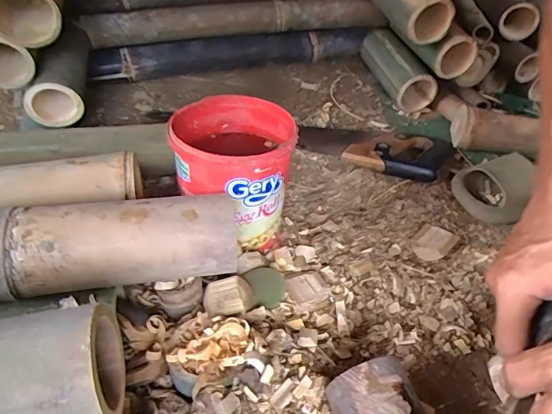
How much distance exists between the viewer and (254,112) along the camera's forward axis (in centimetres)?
54.8

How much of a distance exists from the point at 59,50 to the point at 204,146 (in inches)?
11.04

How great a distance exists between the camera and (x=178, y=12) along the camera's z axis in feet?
2.413

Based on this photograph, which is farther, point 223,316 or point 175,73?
point 175,73

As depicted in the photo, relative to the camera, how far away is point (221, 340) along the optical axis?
1.338 ft

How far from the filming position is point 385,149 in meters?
0.690

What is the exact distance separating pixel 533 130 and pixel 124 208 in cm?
63.7

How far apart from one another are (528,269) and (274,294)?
0.885 feet

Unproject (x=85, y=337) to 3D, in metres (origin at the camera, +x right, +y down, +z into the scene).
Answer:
(-0.116, 0.079, 0.266)

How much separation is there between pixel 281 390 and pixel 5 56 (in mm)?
520

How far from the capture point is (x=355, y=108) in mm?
848

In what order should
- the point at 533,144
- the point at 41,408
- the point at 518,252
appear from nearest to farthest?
the point at 41,408, the point at 518,252, the point at 533,144

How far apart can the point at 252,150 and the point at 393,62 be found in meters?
0.390

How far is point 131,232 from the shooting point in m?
0.393

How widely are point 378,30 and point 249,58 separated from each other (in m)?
0.255

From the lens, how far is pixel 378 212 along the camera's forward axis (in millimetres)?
619

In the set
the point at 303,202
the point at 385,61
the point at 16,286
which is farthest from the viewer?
the point at 385,61

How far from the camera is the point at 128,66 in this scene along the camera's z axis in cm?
77.3

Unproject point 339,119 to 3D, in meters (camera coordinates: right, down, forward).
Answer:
(0.119, -0.162, 0.813)

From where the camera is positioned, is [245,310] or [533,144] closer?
[245,310]

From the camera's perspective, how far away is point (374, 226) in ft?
1.945

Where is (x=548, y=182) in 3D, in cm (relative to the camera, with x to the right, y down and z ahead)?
(18.7, -1.7, 29.9)

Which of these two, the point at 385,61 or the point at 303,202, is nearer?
the point at 303,202
